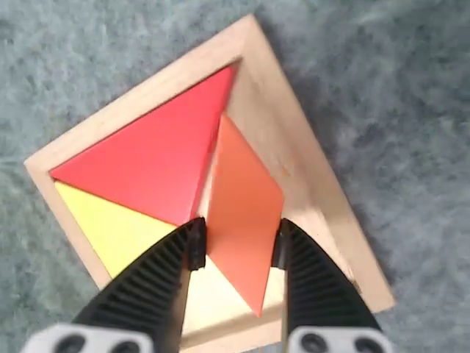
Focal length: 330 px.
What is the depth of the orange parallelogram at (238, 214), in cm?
11.5
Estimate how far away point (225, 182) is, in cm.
11.1
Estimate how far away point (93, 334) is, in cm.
7.2
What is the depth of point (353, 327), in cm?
7.8
